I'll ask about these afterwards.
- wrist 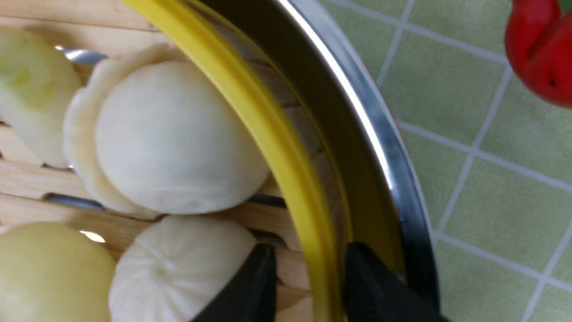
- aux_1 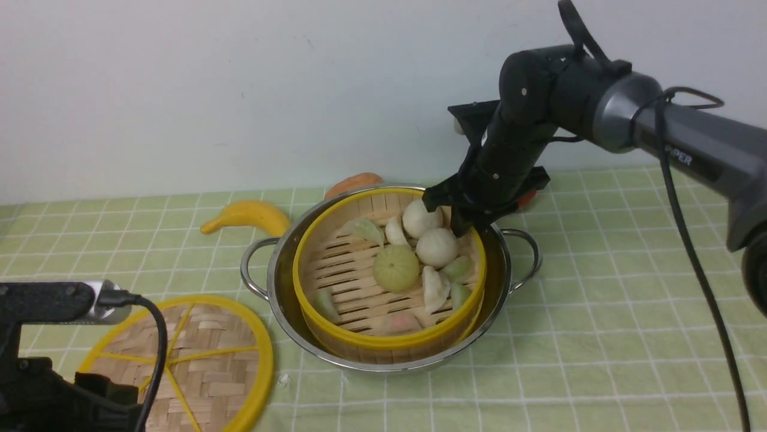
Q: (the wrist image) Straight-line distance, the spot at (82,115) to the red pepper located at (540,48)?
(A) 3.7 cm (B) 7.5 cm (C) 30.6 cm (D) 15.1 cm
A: D
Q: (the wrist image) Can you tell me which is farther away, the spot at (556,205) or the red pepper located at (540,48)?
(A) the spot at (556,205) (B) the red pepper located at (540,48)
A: A
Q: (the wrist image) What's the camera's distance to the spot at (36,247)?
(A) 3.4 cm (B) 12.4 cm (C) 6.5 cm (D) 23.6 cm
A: B
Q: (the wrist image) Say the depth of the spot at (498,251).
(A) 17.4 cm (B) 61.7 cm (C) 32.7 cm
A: A
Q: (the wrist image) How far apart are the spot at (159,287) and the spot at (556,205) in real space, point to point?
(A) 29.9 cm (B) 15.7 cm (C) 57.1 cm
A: B
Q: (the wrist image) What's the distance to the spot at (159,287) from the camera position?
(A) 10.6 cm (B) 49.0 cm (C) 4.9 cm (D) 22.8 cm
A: A
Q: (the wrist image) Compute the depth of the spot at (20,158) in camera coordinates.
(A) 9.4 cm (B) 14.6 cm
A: B
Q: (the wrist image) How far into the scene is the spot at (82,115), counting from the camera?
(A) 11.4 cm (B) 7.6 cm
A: A
